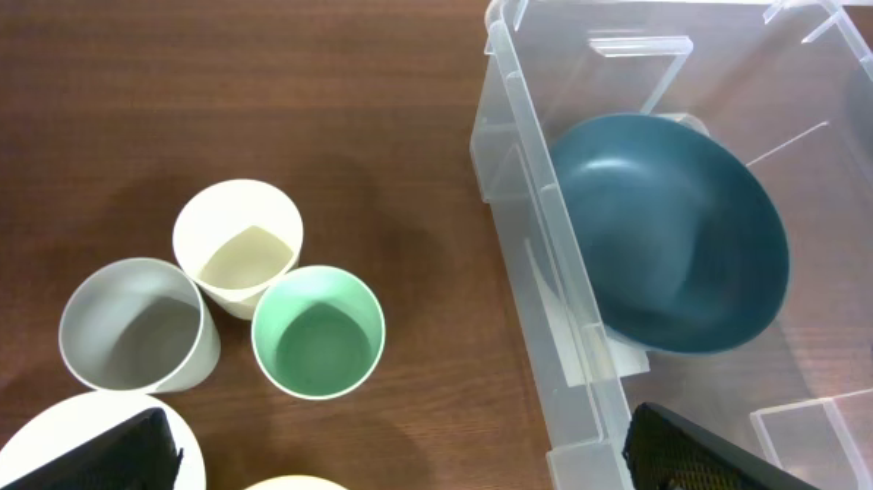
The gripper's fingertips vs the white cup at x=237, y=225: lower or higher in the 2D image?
Lower.
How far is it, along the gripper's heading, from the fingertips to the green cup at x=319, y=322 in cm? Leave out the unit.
22.6
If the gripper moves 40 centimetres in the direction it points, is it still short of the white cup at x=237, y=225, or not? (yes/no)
No.
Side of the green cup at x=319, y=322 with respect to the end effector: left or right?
left
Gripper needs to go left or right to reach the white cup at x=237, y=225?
left
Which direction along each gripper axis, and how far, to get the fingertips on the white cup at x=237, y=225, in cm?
left: 11.9, down: 5.1, forward: 24.3
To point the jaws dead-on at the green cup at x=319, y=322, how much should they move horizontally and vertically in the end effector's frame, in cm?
left: 6.3, down: 12.1
